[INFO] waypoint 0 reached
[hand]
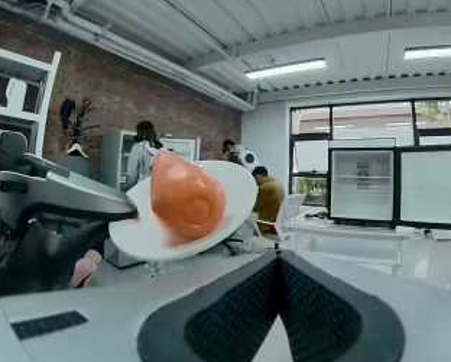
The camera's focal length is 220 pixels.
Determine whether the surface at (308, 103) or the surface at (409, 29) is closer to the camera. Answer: The surface at (409, 29).
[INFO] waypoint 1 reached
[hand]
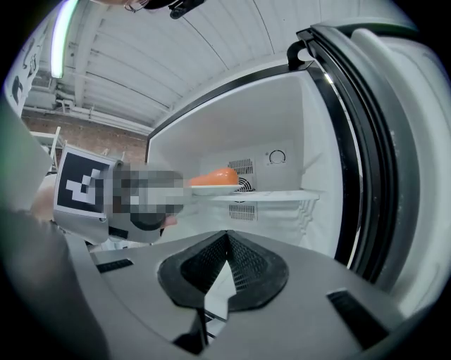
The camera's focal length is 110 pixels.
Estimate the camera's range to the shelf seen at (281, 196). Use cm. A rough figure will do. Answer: Approx. 13 cm.
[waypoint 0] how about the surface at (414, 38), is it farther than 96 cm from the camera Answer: Yes.
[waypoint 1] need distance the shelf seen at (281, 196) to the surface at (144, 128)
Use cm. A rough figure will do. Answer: Approx. 296 cm.
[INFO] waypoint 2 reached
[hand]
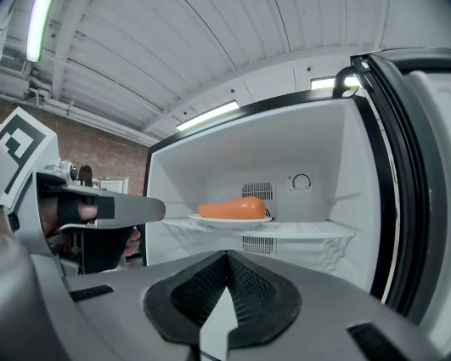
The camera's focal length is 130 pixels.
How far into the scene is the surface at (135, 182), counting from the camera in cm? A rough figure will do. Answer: Approx. 244 cm.
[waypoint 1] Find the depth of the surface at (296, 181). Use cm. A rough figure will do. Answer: Approx. 25 cm.
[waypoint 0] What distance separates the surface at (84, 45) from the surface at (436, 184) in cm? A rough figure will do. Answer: Approx. 358 cm.
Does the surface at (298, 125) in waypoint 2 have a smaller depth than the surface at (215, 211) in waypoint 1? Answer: Yes.
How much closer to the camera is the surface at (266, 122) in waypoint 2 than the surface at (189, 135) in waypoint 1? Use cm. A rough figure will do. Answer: 8 cm.
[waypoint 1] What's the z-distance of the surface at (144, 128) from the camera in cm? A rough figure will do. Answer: Approx. 198 cm.
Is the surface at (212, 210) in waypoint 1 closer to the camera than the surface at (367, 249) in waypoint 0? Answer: Yes.
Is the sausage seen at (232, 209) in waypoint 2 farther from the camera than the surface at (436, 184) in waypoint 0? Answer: No.
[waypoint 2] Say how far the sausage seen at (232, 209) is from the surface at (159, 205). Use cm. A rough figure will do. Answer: Approx. 12 cm.
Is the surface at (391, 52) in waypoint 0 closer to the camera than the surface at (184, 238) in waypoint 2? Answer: No.
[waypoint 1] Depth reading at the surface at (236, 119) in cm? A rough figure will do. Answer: Approx. 19 cm.
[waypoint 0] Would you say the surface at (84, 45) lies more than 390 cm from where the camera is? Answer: No.
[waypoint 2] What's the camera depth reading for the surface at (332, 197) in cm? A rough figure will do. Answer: Approx. 20 cm.
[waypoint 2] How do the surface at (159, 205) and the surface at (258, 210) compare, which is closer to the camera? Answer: The surface at (159, 205).
